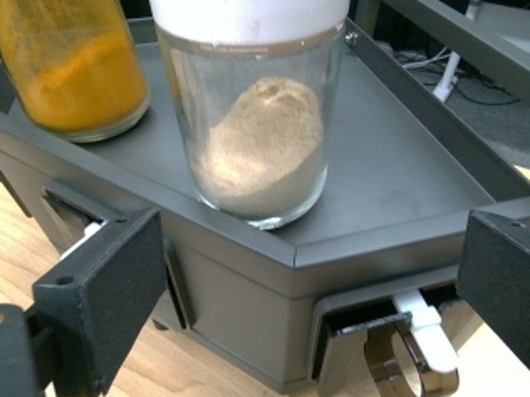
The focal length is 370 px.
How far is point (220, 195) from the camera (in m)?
0.134
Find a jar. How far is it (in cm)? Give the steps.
Pixel: (61, 37)
Edge pixels: (11, 79), (130, 39)
Apparent size = sqrt((130 - 11)**2 + (79 - 39)**2) = 126 px
Physical size ~ 5.8 cm
Depth = focal length * physical size / apparent size = 370 * 5.8 / 126 = 17.0 cm
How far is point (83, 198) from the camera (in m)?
0.166
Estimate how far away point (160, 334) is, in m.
0.215
